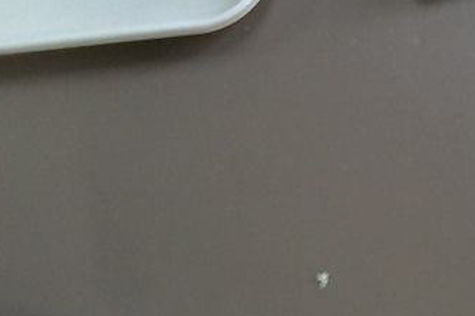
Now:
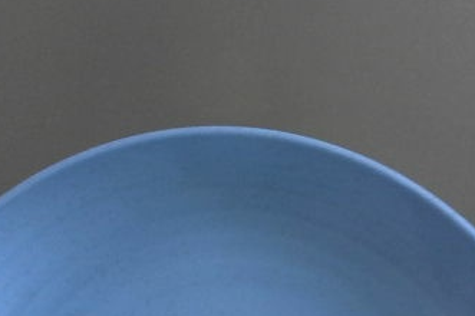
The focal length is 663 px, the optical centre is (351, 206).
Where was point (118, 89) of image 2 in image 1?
out of view
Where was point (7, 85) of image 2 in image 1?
out of view
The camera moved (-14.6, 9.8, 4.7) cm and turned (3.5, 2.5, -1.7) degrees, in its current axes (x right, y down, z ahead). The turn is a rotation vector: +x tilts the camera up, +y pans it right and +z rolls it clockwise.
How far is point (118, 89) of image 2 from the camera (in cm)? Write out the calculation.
Same point in image 1: out of view, so can't triangulate
Estimated depth ≈ 23.2 cm
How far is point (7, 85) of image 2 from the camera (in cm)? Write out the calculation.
Same point in image 1: out of view, so can't triangulate
Estimated depth ≈ 23.6 cm
